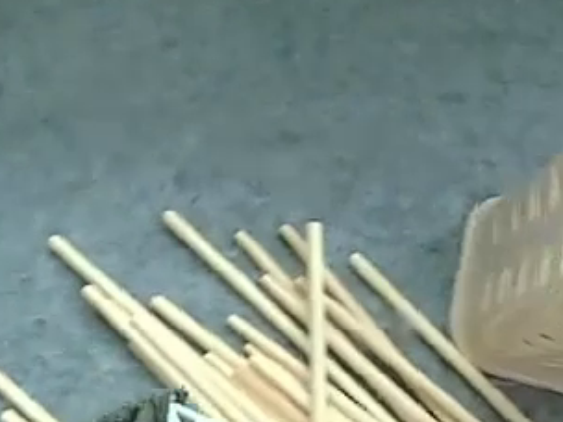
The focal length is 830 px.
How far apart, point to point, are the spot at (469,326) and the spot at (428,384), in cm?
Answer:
~2.8 centimeters
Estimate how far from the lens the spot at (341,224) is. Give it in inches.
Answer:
~13.8 inches
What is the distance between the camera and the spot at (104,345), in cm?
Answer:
~32.0 centimeters
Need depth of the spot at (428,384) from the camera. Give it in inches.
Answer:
~12.9 inches
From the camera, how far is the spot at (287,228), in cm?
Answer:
~34.4 centimeters
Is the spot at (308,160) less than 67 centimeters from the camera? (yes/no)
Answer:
yes
